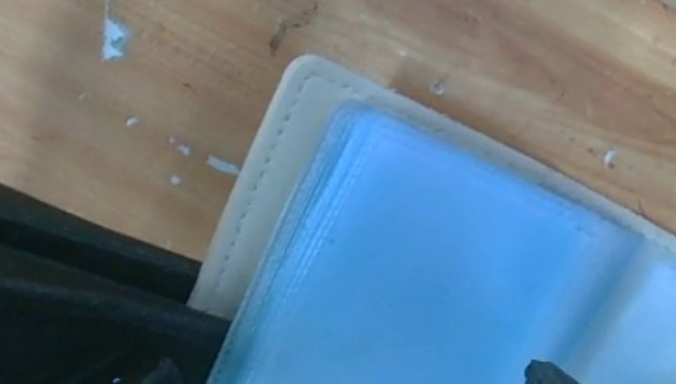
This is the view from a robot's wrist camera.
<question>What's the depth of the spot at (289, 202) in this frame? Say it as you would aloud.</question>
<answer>One hundred fifty-one millimetres</answer>
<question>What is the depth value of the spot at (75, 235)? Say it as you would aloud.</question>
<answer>One hundred forty-seven millimetres</answer>
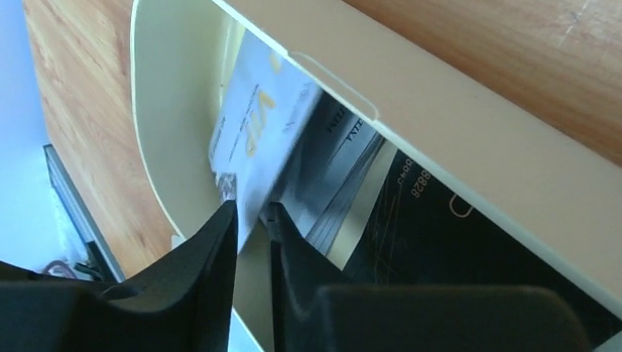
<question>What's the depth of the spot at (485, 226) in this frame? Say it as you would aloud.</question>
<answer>One hundred seven millimetres</answer>
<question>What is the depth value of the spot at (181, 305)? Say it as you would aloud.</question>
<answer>Sixty-one millimetres</answer>
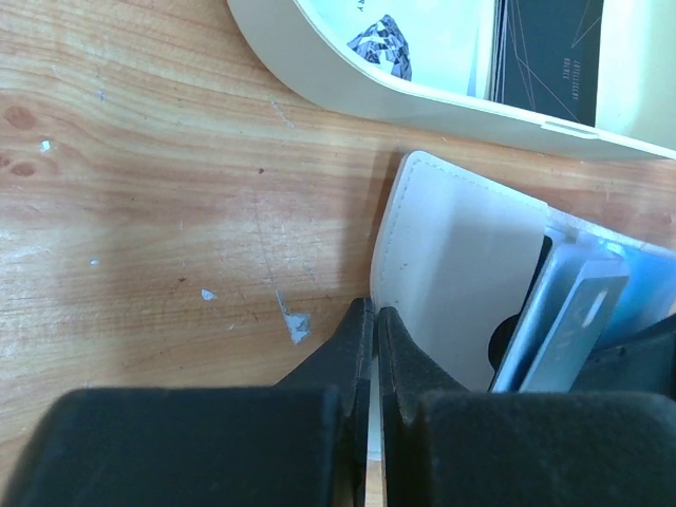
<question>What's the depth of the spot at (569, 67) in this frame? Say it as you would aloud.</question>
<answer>One hundred sixty-eight millimetres</answer>
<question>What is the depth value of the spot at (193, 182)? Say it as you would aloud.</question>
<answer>One hundred twenty-five millimetres</answer>
